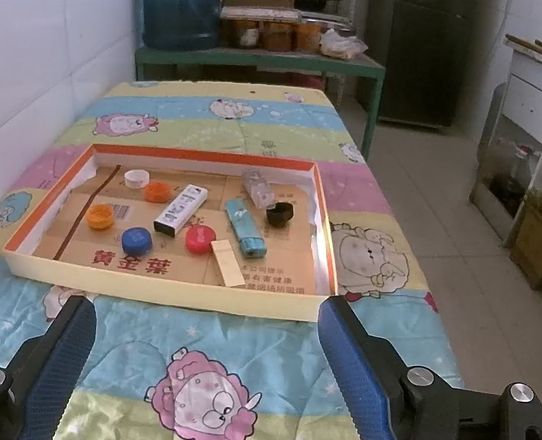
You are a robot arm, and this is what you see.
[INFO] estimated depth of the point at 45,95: 503 millimetres
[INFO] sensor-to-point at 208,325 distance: 293 millimetres
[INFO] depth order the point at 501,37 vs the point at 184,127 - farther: the point at 501,37
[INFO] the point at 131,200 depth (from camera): 407 millimetres
